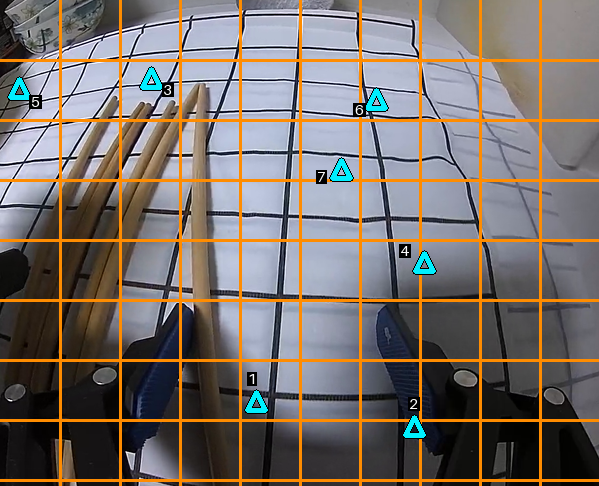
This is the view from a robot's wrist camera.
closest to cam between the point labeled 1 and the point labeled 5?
The point labeled 1
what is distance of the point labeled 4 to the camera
5.5 inches
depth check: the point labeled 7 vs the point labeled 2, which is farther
The point labeled 7
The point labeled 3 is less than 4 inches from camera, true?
No
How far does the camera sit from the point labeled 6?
7.9 inches
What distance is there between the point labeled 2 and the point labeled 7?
4.9 inches
